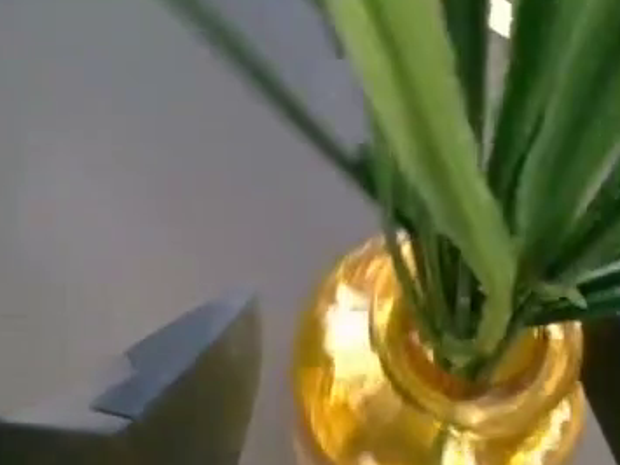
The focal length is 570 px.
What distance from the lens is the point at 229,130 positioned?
0.27 metres

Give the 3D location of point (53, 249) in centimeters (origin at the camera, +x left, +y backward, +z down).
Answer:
(10.2, -24.1, 0.6)

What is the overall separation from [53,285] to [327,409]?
163 mm

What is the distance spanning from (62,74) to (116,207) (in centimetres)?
9.4

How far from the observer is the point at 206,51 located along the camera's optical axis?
11.68 inches

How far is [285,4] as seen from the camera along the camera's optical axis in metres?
0.31

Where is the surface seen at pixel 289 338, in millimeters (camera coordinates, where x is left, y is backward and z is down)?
(7, -209, 38)

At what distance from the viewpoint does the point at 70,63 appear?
30.1 cm

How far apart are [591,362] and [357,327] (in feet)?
0.13

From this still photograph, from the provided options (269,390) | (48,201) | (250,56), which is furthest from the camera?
(250,56)

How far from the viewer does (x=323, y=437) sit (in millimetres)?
105

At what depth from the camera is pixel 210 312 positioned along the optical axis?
0.09m

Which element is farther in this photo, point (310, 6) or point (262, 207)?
point (310, 6)

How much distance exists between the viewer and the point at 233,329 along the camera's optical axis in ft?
0.29

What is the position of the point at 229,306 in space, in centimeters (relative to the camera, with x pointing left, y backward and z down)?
(1.2, -9.4, 1.2)

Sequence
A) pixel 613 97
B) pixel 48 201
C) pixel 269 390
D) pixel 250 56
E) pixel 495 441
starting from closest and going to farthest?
pixel 613 97 → pixel 495 441 → pixel 269 390 → pixel 48 201 → pixel 250 56

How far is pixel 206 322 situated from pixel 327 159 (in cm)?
17.1

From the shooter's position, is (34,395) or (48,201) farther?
(48,201)

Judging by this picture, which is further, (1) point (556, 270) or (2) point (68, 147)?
(2) point (68, 147)

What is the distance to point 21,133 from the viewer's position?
0.911 ft

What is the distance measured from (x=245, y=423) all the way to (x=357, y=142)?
0.575 ft

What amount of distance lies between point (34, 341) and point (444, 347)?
0.18m

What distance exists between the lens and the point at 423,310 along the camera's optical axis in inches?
3.29
